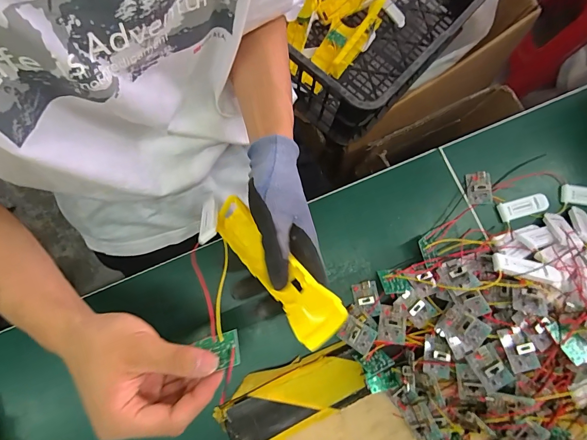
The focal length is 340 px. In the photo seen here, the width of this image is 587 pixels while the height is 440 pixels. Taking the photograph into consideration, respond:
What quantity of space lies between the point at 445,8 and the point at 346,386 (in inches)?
29.33

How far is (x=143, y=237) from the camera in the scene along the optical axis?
1.606ft

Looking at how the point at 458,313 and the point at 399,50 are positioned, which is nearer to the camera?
the point at 458,313

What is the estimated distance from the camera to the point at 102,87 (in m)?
0.27

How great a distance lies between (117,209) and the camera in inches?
17.41

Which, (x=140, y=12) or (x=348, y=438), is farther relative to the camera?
(x=348, y=438)

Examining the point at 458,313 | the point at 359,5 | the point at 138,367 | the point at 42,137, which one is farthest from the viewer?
the point at 359,5

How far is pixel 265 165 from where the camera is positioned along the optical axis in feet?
1.00

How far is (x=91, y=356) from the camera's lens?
24.1 centimetres

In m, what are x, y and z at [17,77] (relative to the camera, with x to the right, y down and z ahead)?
(-0.198, -0.102, 0.240)

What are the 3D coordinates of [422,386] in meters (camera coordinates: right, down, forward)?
(0.121, 0.156, 0.322)

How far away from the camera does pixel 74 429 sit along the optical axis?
0.33 metres

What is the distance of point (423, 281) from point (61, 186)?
393 millimetres

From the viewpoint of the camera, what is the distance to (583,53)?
1.00 meters

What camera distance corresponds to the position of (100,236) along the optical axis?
1.557 ft

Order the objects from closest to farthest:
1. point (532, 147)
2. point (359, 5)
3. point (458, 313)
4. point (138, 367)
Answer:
point (138, 367), point (458, 313), point (532, 147), point (359, 5)

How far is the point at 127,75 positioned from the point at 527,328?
0.41m

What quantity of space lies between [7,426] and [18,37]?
355mm

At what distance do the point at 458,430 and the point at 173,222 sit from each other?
41.4 cm

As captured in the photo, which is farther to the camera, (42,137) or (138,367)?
(42,137)

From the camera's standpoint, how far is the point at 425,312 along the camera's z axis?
345 mm

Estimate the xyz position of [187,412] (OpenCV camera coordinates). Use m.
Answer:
(-0.073, 0.133, 0.232)

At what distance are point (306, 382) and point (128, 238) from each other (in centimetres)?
31.9
